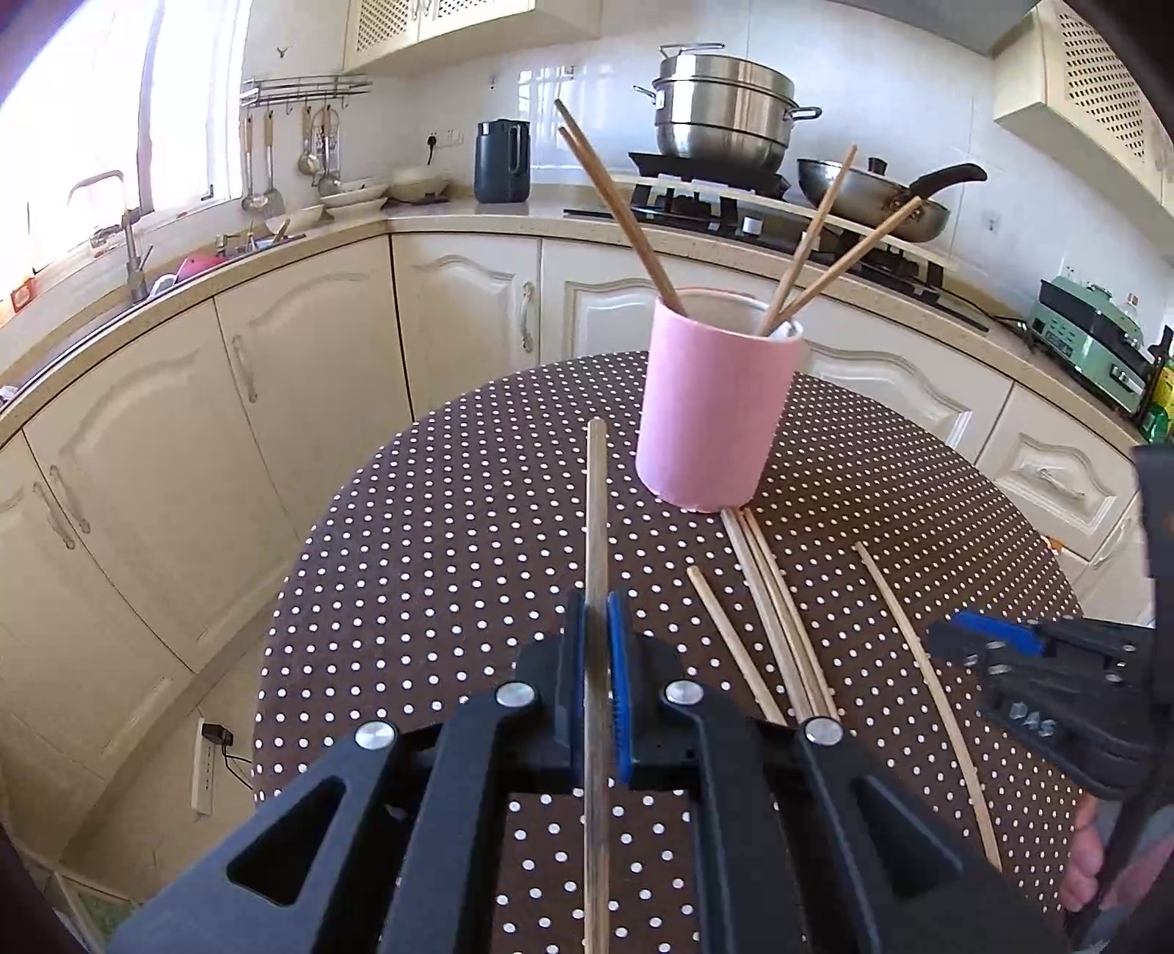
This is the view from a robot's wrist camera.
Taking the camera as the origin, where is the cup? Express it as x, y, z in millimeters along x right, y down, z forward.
(62, -52, 208)

